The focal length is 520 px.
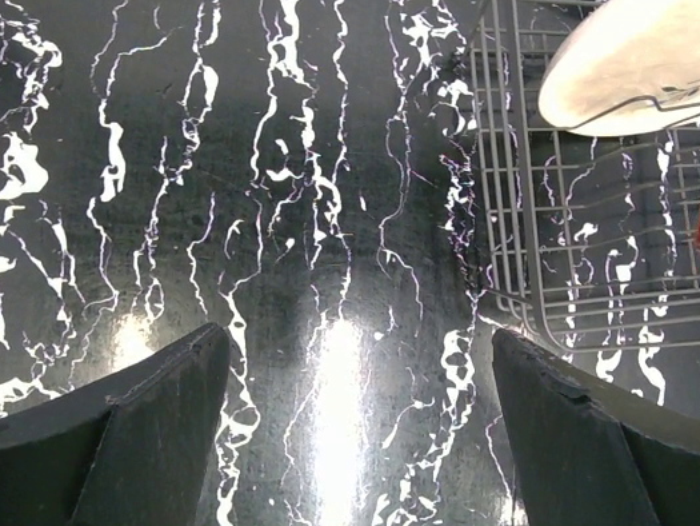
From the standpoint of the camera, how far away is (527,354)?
120mm

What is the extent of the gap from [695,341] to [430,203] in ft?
0.84

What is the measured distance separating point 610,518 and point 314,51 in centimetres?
36.2

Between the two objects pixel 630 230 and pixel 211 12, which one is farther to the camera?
pixel 630 230

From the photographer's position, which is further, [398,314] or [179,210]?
[398,314]

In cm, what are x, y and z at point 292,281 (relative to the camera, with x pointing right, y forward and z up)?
(-3.9, 36.2, -1.3)

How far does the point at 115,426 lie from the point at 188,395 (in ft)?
0.11

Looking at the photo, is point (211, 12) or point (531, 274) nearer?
point (531, 274)

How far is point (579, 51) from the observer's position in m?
0.29

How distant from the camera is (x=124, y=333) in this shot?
33.9 centimetres

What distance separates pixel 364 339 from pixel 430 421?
77 mm

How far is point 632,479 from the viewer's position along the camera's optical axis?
71 mm

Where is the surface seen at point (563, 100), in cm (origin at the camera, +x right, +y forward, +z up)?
(14.2, 34.1, 10.8)

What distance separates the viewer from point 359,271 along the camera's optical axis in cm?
37.1

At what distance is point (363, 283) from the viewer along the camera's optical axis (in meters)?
0.37

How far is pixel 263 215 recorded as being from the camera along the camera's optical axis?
362 millimetres

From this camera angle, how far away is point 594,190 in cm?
41.2

